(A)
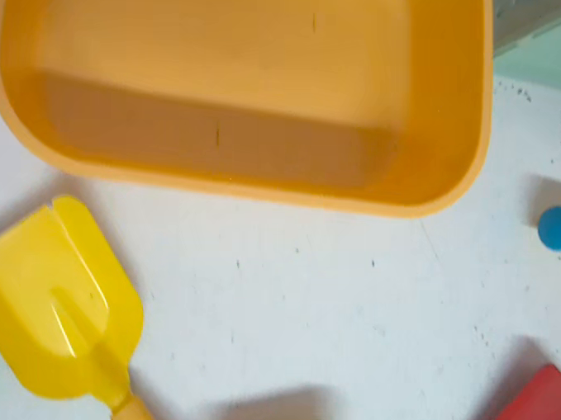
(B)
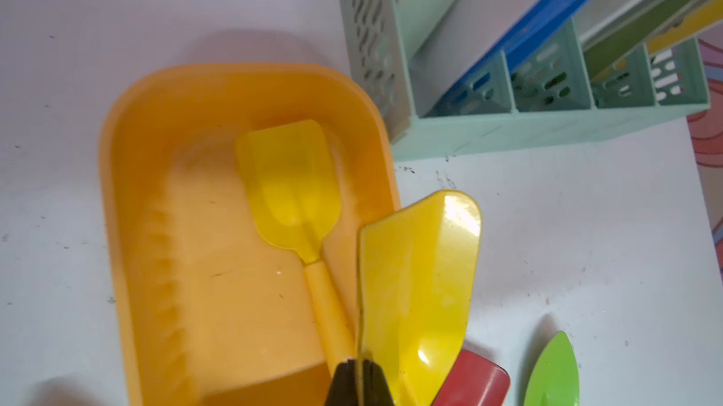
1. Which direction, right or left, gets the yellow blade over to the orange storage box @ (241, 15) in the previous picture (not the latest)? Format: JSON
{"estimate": "right"}
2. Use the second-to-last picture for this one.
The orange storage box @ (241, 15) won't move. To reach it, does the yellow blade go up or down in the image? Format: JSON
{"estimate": "up"}
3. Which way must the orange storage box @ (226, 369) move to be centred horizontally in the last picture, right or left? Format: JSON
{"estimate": "right"}
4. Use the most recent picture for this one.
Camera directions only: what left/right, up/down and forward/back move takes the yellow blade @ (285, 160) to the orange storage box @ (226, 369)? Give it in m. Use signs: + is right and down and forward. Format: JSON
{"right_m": -0.043, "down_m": 0.142, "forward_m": 0.002}
